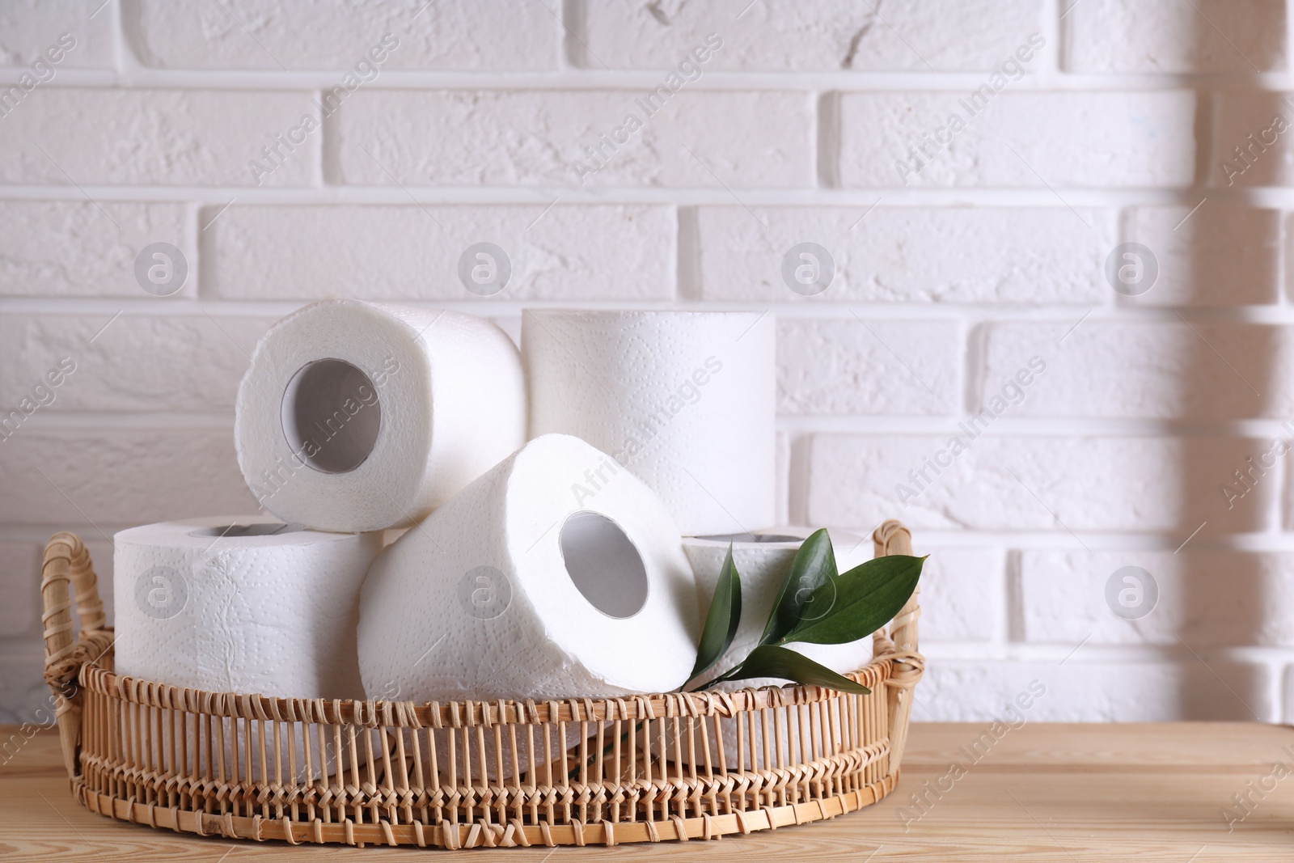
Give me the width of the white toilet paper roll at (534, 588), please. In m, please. 0.095
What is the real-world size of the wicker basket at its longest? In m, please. 0.337
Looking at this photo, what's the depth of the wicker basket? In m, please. 0.625
